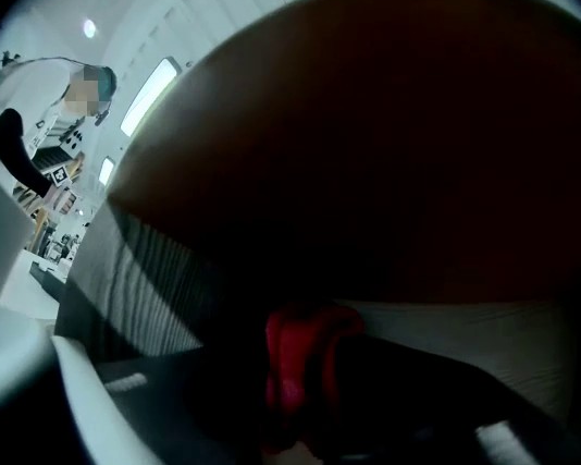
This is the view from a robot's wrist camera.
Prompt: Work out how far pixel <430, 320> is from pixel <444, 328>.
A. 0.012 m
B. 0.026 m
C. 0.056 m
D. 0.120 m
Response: A

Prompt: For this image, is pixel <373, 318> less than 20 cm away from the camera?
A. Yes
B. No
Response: A

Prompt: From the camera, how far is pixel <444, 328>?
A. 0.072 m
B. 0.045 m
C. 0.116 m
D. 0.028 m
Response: A

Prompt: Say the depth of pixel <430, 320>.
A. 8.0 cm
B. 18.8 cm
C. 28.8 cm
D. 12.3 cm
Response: A

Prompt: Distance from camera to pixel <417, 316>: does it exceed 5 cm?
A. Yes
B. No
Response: A

